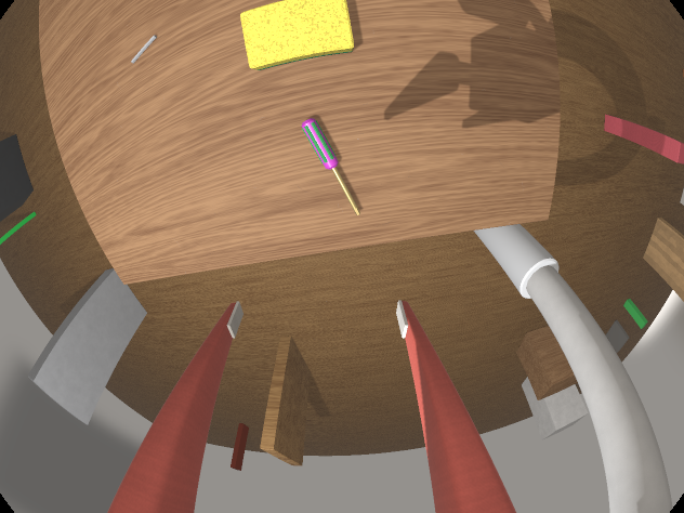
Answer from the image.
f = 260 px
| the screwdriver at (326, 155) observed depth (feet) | 0.9 |
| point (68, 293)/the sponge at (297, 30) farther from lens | point (68, 293) |
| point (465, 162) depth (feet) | 0.9 |
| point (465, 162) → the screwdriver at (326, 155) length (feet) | 0.6 |
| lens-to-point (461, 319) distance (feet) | 4.4 |
